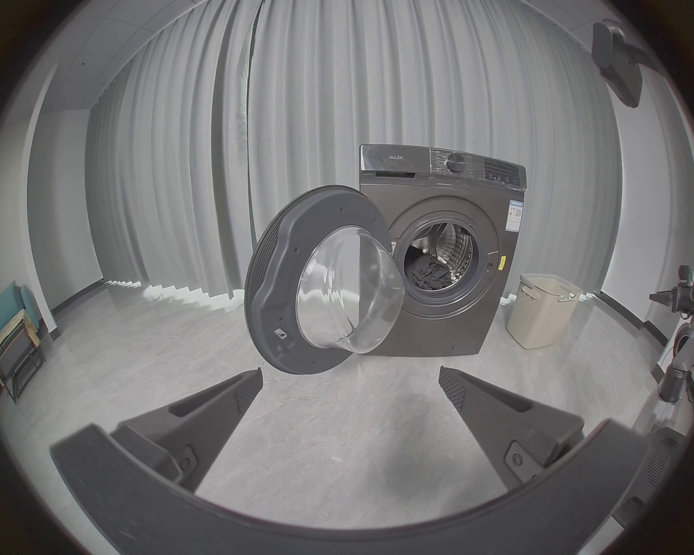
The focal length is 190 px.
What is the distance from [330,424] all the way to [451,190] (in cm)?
85.4

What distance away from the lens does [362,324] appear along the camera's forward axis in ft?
1.234

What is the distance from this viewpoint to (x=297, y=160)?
1.003 metres

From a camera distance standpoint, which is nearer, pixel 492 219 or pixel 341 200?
pixel 341 200

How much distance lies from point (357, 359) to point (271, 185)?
44.41 inches

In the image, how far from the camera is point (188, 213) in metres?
1.008

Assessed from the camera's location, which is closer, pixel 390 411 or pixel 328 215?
pixel 328 215

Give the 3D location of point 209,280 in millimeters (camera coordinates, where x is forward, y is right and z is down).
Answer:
(1168, -984, 26)

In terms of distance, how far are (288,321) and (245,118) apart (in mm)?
1291

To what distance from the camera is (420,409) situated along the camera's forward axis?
0.559 meters

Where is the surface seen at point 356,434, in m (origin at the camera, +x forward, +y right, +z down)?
(0.493, 0.036, 0.510)

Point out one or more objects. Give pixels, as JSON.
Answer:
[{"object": "chair", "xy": [17, 340]}]

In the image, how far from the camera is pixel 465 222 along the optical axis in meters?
0.541

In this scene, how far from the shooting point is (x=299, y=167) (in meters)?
1.026

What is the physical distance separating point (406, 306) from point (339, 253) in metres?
0.447

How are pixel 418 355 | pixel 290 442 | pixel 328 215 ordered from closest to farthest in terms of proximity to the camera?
pixel 328 215 → pixel 290 442 → pixel 418 355

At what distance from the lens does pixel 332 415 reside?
561mm

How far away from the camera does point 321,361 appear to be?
42.6 centimetres
